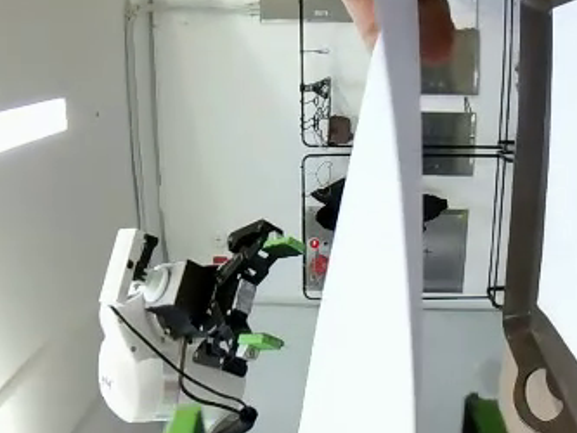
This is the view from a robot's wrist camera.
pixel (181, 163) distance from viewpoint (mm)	4581
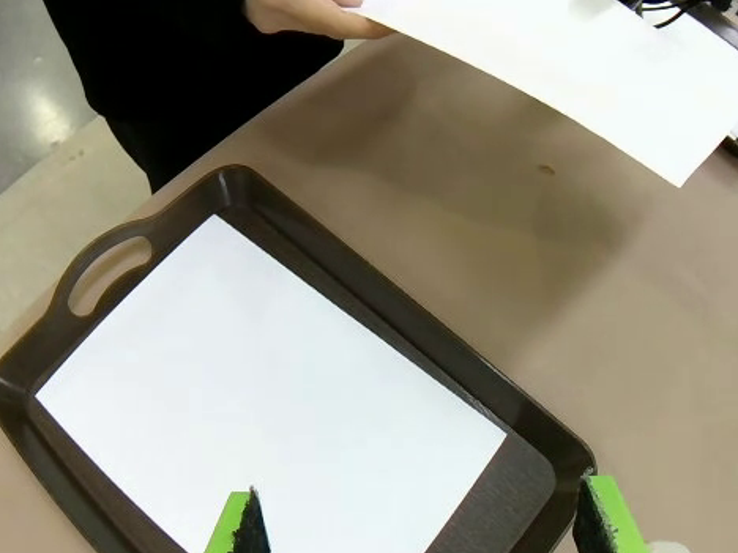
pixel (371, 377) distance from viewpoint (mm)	416
